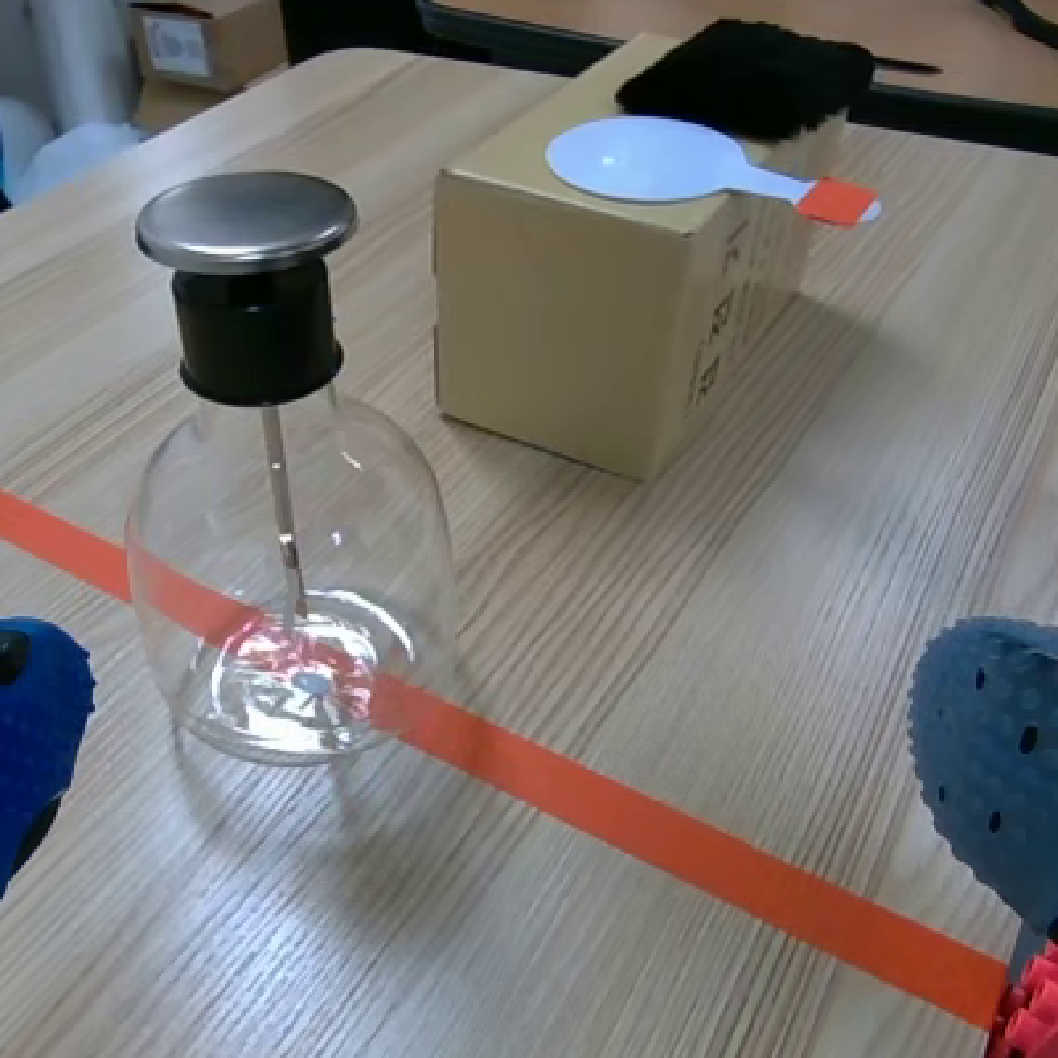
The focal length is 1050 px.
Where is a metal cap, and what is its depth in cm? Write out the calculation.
Location: (234, 223)
Edges: (136, 223), (355, 223)
Apparent size = 355 - 136 = 219 px
Actual size ~ 4.8 cm
Depth = focal length * actual size / apparent size = 1050 * 4.8 / 219 = 23.0 cm
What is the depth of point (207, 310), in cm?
23.0
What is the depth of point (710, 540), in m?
0.377
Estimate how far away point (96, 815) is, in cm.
30.4
